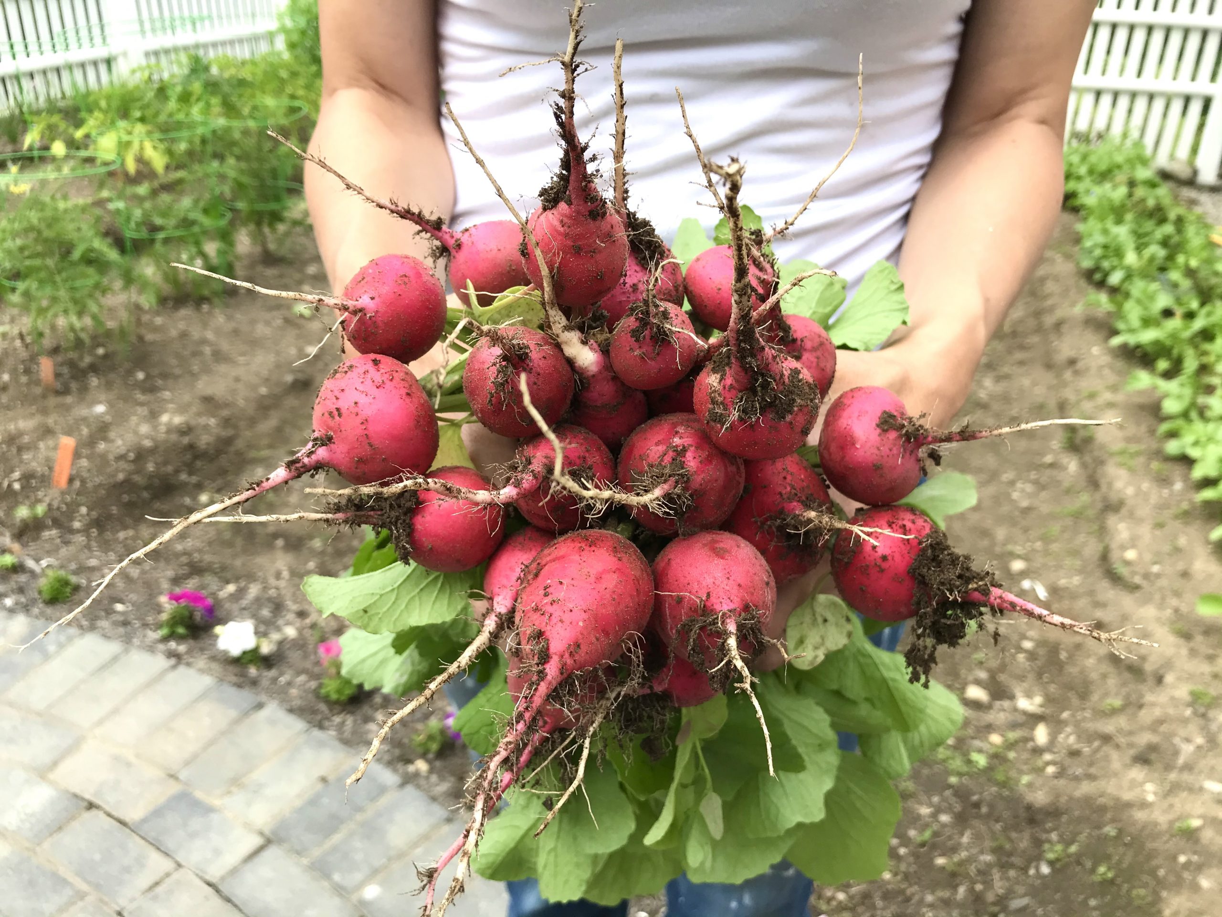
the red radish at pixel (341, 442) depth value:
16.1 inches
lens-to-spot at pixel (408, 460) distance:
16.3 inches
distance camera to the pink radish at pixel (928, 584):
16.4 inches
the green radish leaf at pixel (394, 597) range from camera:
17.1 inches
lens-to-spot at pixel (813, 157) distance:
21.6 inches
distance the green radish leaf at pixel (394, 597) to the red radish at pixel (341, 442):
2.3 inches
